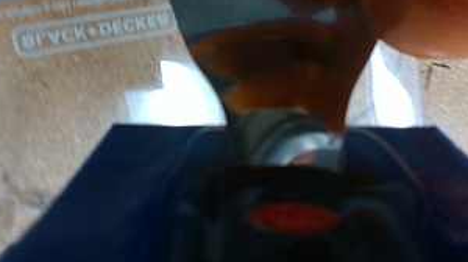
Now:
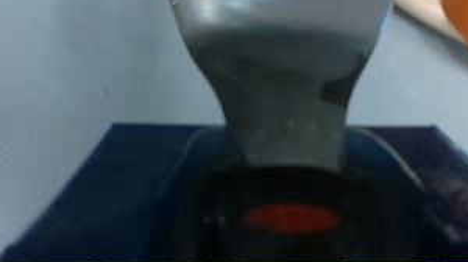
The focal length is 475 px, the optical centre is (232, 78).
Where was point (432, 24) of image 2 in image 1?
out of view
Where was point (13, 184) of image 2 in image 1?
out of view
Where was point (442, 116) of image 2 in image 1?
out of view
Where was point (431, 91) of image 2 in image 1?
out of view
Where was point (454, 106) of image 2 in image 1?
out of view
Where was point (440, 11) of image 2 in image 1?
out of view
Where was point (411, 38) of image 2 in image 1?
out of view
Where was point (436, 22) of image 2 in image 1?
out of view
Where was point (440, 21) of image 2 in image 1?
out of view
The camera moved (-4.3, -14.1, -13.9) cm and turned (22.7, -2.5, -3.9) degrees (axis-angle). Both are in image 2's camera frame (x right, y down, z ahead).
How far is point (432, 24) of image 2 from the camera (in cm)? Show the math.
In image 1: out of view, so can't triangulate
Depth by eye ≈ 19.9 cm
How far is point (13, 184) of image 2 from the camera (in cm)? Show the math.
In image 1: out of view, so can't triangulate
Depth by eye ≈ 15.2 cm
